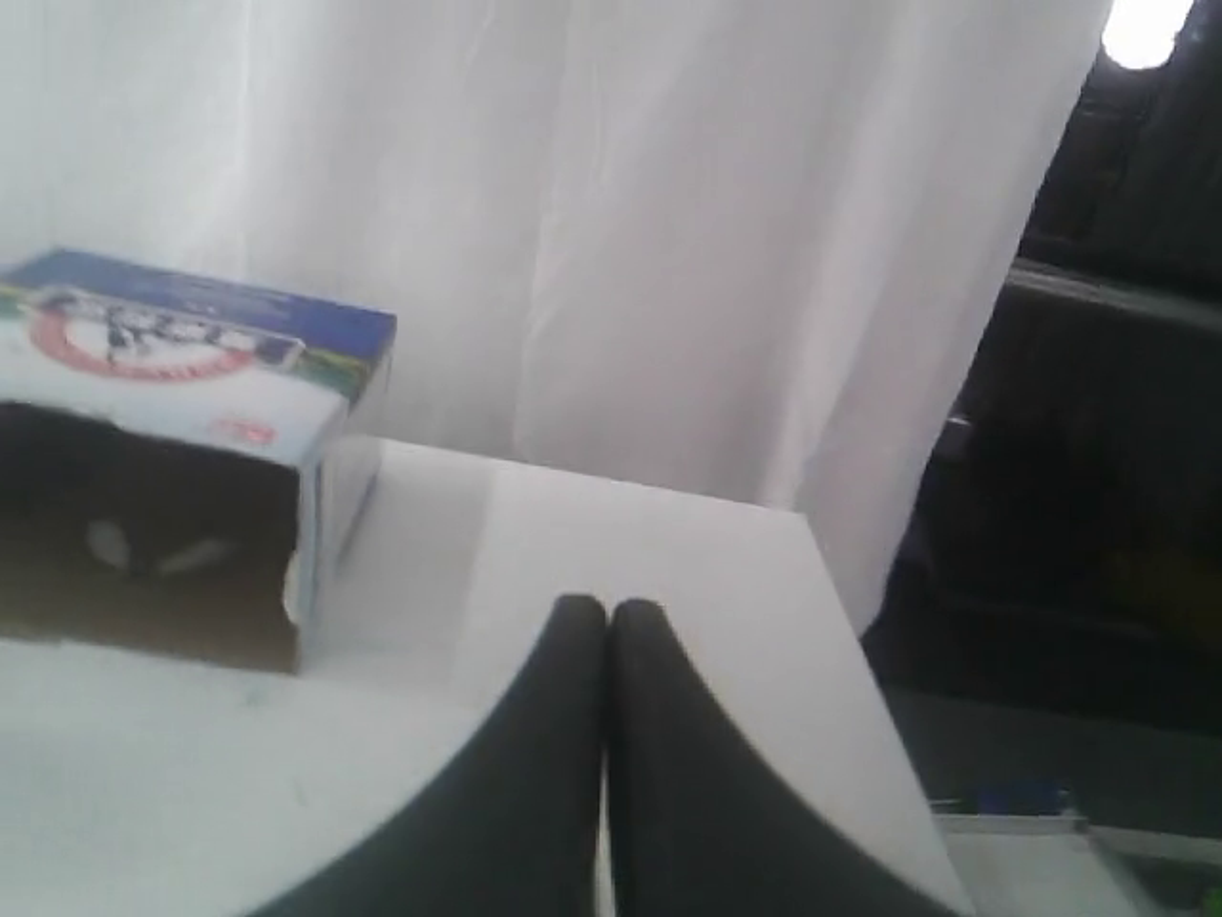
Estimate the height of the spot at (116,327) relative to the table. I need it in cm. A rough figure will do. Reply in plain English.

It's 14 cm up.

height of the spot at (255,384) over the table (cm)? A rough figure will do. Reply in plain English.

Its height is 14 cm.

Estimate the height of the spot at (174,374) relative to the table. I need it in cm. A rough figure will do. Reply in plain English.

Its height is 14 cm.

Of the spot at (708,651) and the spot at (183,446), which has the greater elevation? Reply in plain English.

It's the spot at (183,446).

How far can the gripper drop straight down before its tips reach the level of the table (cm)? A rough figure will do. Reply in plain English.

I'd estimate 30 cm.

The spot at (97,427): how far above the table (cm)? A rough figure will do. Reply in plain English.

Its height is 14 cm.

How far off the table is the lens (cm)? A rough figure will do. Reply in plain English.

The camera is at 38 cm.

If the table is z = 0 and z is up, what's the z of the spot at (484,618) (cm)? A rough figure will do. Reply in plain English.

Its height is 0 cm.

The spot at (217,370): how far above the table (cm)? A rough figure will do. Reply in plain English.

Its height is 14 cm.

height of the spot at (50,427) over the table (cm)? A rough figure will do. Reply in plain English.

Its height is 13 cm.

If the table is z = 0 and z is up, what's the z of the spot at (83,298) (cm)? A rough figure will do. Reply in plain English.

It's 14 cm up.

